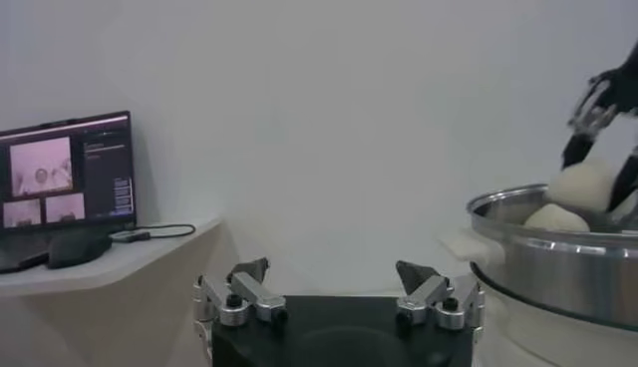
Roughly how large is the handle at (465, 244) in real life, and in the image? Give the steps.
Real size: about 7.0 cm
Opposite edges: (445, 235), (502, 262)
Apparent size = sqrt((502 - 445)^2 + (262 - 235)^2) = 63 px
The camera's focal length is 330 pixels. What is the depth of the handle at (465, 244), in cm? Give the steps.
Distance = focal length * real size / apparent size = 330 * 7.0 / 63 = 36.7 cm
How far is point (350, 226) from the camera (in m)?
0.699
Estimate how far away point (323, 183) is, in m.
0.698
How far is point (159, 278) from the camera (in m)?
0.775
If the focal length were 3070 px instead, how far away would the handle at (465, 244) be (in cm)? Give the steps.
Distance = focal length * real size / apparent size = 3070 * 7.0 / 63 = 341.1 cm
